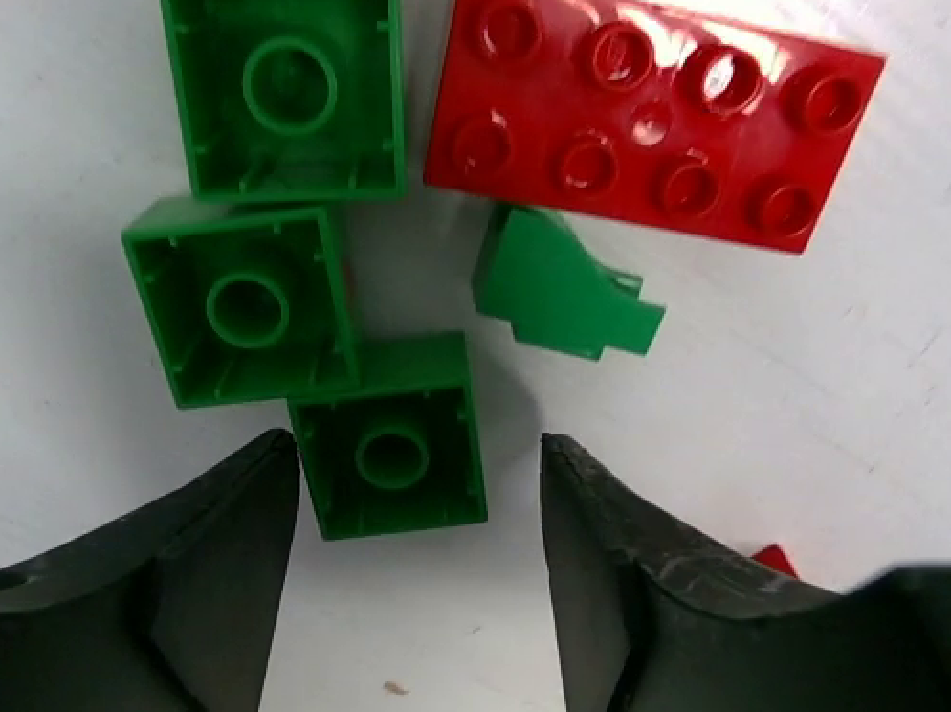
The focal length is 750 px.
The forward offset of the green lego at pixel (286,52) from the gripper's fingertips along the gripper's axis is 2.5 centimeters.
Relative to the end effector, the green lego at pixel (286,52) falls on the left.
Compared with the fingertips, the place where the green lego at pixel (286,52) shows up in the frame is higher.
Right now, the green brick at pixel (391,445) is 1.1 centimeters from the gripper tips.
